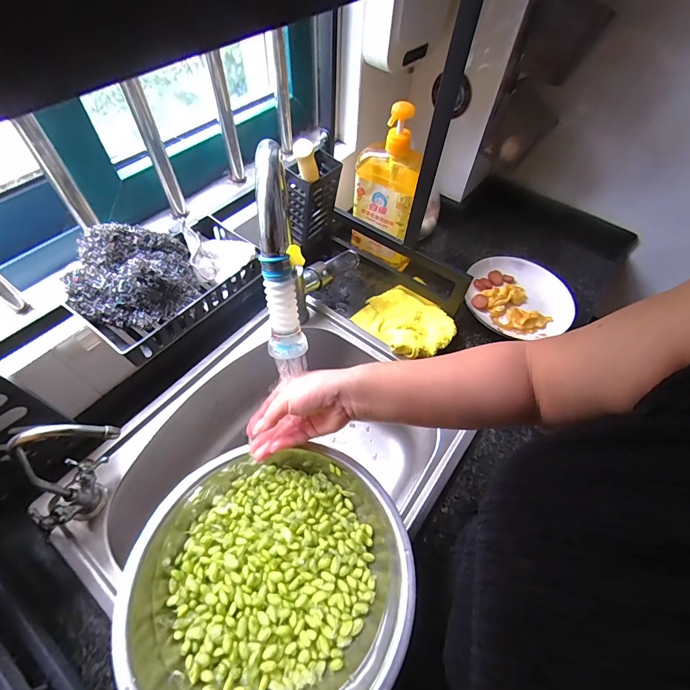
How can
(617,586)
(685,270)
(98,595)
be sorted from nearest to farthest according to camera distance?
(617,586) → (98,595) → (685,270)

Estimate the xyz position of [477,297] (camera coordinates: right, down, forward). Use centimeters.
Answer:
(24.0, -8.6, 65.0)

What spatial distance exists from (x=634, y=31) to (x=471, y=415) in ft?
2.551

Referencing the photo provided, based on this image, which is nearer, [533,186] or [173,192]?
[173,192]

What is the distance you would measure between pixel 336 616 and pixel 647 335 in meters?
0.357

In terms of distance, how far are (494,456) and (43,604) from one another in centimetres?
57.7

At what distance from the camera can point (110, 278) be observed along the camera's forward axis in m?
0.340

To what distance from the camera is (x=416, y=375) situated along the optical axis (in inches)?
14.13

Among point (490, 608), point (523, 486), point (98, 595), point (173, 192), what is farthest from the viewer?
point (173, 192)

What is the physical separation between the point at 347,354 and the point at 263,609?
37.1cm

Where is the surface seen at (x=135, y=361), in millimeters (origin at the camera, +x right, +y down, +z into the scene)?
(-197, 15, 338)

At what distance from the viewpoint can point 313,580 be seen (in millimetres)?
362

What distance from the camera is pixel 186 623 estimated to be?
334 millimetres

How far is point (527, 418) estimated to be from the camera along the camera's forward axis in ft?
1.171

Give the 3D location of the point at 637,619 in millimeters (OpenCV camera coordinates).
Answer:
(144, 135, 177)

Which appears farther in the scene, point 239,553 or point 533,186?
point 533,186

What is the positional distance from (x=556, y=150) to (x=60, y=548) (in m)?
1.044

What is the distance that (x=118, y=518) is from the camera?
499mm

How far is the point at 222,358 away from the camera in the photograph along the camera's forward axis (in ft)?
1.914

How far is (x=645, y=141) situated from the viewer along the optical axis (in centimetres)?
66.8

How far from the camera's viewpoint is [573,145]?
0.733 metres

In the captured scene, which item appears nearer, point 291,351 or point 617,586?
point 617,586

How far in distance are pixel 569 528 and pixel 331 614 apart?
24.8 cm
